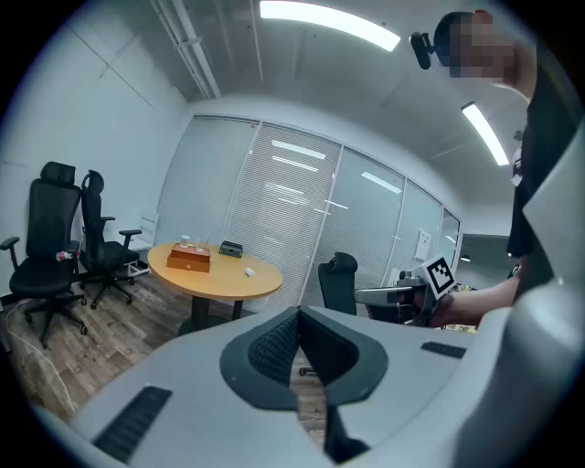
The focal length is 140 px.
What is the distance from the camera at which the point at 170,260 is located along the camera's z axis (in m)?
0.577

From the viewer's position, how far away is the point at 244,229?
5.057 ft

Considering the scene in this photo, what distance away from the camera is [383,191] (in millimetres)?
1652

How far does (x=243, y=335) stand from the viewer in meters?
0.065

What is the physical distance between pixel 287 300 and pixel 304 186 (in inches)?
55.23

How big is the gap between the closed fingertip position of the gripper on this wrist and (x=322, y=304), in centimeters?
178.7

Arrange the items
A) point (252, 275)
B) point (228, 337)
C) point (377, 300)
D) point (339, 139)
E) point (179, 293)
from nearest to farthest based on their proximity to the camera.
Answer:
point (228, 337) → point (377, 300) → point (252, 275) → point (179, 293) → point (339, 139)

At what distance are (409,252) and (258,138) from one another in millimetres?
2674

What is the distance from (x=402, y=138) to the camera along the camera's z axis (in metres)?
1.641

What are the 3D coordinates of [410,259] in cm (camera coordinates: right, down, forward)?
(179.3, 37.6, 172.9)

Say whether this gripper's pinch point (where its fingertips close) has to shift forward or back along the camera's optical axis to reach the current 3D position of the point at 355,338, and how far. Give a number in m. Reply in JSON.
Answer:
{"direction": "back", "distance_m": 0.053}

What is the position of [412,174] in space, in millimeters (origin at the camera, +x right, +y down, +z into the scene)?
(1877, -960, 1678)

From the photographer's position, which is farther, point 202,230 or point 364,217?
point 364,217

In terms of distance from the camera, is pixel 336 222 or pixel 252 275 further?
pixel 336 222

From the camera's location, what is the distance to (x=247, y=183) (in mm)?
1523

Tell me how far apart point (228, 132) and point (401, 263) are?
304.4 centimetres

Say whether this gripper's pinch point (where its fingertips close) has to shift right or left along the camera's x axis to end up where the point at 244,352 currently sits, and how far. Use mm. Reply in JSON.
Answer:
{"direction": "left", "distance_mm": 31}

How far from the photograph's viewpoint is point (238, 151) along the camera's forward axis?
59.13 inches

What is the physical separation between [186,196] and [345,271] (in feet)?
6.546

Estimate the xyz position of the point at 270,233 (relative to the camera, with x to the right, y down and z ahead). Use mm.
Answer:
(-273, -13, 1564)

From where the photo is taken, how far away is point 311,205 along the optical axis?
158.6 cm

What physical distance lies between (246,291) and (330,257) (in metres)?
1.182

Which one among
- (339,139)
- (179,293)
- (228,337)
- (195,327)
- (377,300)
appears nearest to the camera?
(228,337)

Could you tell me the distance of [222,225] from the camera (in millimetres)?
1524

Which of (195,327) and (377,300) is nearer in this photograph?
(377,300)

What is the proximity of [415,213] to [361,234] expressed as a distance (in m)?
1.061

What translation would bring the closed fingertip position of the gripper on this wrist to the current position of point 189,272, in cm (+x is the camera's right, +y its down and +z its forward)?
(-56.4, 15.1, 51.1)
